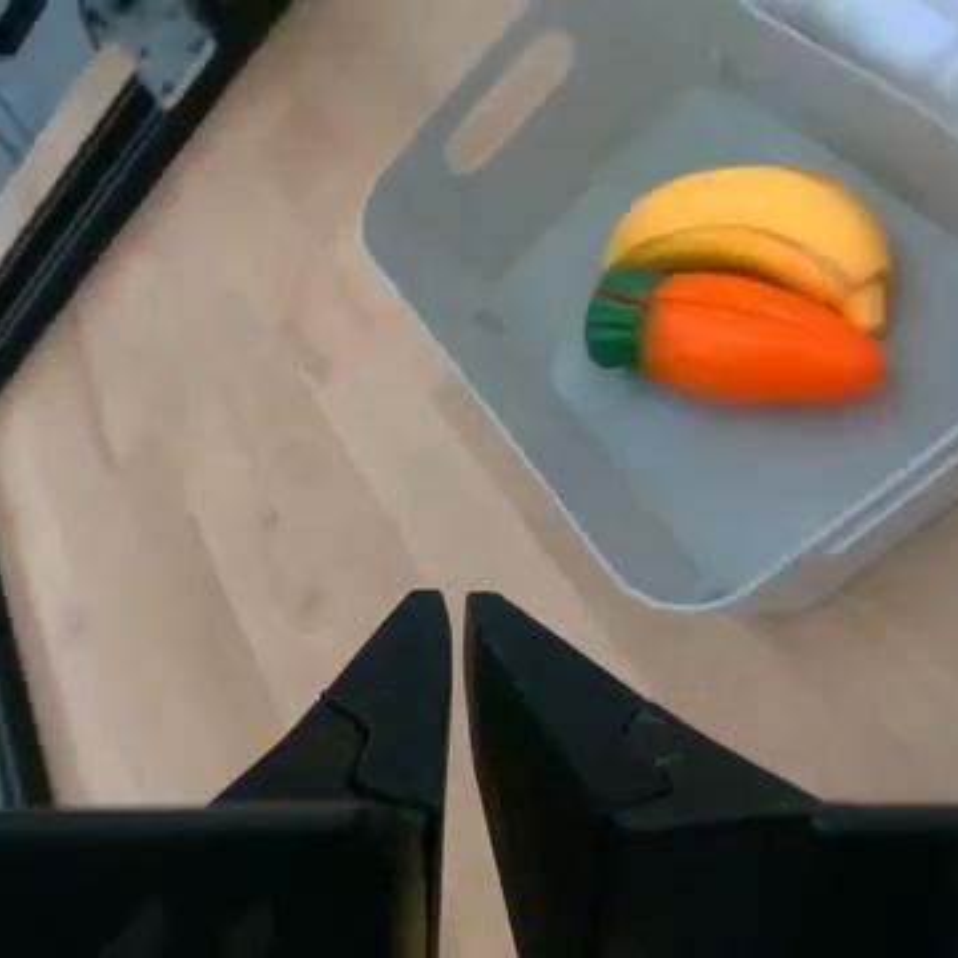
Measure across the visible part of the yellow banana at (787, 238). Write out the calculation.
Real size ≈ 7.9 cm
Edges: (640, 201), (890, 265)
Size in pixels = √((890 − 640)² + (265 − 201)²) = 258 px
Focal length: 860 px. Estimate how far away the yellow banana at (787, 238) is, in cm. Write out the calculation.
Depth = focal length × real size / size in pixels = 860 × 7.9 / 258 = 26.3 cm
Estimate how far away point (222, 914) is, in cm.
3.6
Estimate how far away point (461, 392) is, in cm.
35.3
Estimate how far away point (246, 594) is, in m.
0.40
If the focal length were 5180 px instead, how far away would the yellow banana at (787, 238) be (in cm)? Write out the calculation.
Depth = focal length × real size / size in pixels = 5180 × 7.9 / 258 = 158.6 cm
